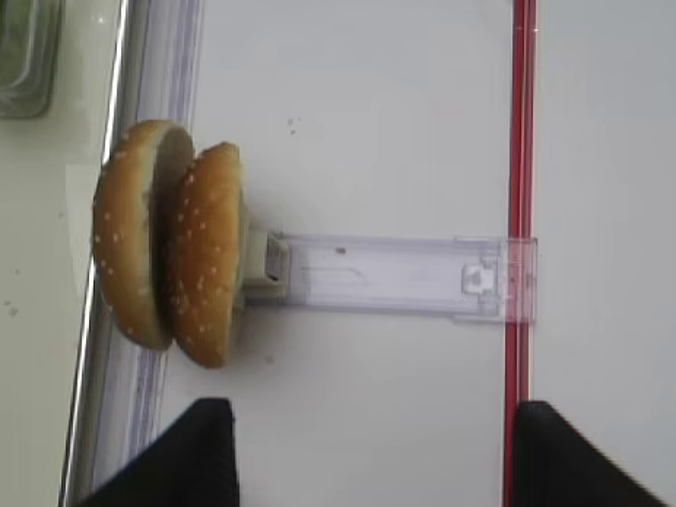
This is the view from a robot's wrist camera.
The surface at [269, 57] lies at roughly 34.8 cm from the camera.
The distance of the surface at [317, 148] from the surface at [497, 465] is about 16.3 cm.
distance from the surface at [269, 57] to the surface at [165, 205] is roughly 11.8 cm
